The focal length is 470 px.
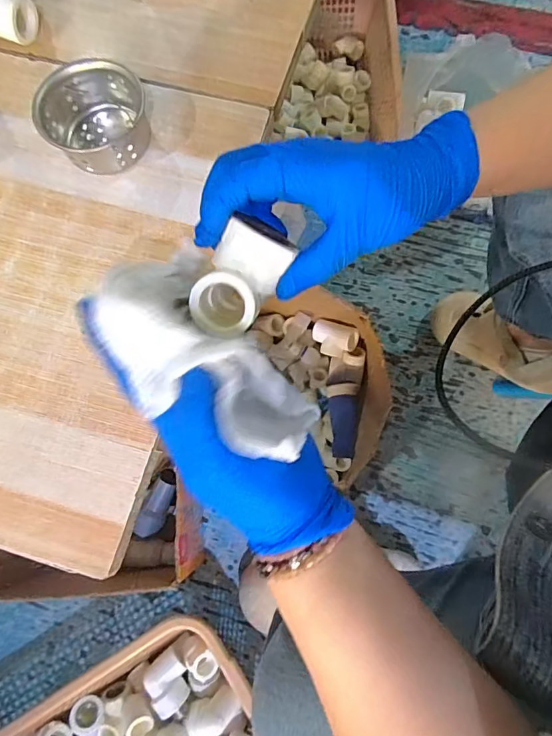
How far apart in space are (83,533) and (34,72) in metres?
0.354

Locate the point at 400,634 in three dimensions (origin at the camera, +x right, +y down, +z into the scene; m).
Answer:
(0.061, 0.130, 0.231)

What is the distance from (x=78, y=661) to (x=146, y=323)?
722 mm

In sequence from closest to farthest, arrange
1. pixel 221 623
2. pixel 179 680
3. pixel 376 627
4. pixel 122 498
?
pixel 376 627 → pixel 122 498 → pixel 179 680 → pixel 221 623

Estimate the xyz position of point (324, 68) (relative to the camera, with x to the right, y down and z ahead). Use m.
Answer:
(0.091, -0.553, 0.852)

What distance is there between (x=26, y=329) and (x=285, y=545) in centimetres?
22.8

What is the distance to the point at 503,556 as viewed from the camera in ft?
0.979

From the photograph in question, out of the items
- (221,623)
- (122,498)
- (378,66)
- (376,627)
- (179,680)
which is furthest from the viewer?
(378,66)

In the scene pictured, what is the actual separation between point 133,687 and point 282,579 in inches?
22.65

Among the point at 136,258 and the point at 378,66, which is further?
the point at 378,66

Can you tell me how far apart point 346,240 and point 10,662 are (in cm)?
82.5

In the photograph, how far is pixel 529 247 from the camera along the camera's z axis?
1.275 ft

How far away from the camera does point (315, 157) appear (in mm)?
237

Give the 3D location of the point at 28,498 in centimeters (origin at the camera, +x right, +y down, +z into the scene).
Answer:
(-15.4, 8.1, 29.7)

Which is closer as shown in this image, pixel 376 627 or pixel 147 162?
pixel 376 627

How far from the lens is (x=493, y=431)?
0.740 m

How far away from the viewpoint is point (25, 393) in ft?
1.027

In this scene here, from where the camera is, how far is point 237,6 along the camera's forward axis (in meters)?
0.385

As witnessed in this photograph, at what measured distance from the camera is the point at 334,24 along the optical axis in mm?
893

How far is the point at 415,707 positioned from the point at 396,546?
520mm

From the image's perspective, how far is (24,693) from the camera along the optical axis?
0.715 metres

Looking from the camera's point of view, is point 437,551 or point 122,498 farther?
point 437,551

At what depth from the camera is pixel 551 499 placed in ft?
0.919
